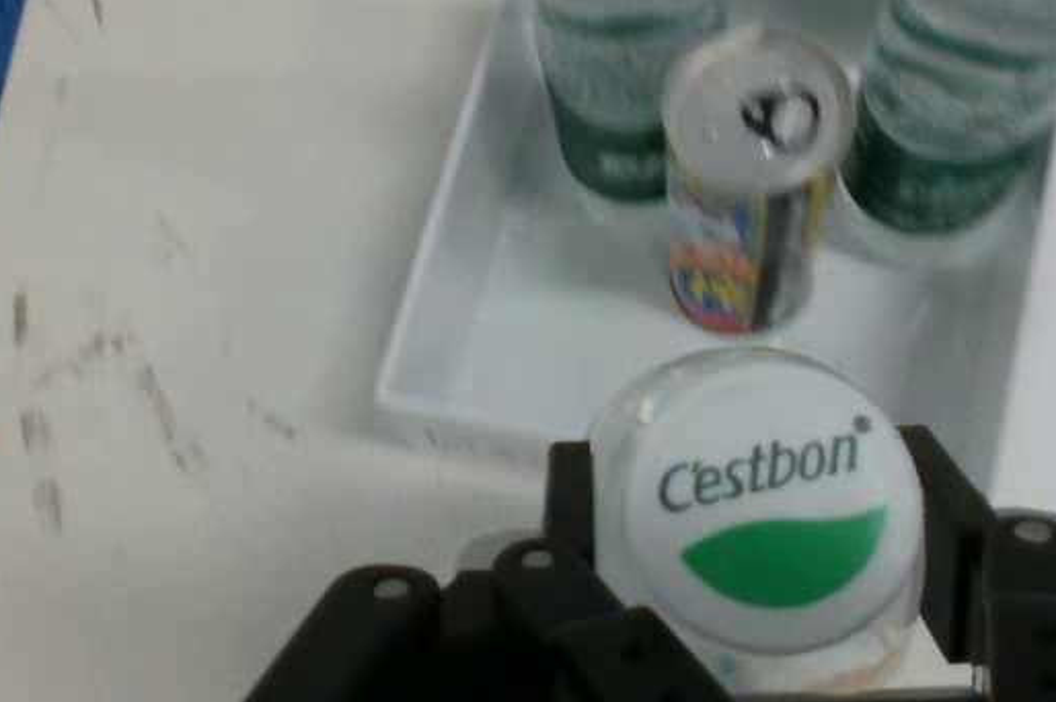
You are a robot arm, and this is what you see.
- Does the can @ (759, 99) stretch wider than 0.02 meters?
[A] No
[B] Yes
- B
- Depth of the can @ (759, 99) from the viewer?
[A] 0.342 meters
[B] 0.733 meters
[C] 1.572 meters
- A
